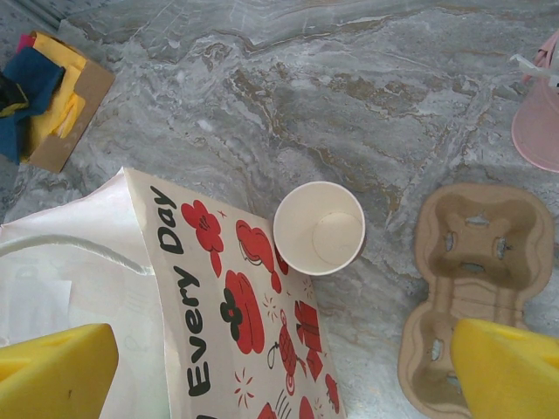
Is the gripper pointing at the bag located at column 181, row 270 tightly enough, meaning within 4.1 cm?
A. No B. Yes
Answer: A. No
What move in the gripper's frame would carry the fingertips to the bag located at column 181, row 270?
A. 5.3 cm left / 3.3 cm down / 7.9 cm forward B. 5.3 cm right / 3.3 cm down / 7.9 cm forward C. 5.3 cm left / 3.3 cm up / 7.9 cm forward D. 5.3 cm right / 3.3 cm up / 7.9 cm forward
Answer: A. 5.3 cm left / 3.3 cm down / 7.9 cm forward
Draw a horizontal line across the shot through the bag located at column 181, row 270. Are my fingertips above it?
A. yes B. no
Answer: B. no
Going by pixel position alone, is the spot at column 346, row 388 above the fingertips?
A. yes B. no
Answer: B. no
